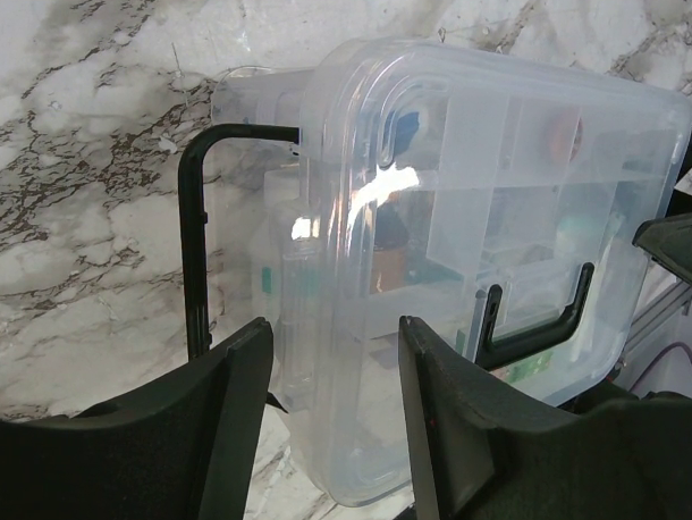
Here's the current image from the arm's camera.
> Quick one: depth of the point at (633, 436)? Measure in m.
approximately 0.032 metres
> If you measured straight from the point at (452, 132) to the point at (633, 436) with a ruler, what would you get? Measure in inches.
approximately 4.6 inches
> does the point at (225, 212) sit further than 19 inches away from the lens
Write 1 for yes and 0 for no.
0
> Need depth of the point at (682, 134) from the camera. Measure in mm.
approximately 223 millimetres
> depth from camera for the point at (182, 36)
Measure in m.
approximately 0.205 metres
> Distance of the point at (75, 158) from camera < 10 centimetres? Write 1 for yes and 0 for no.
0
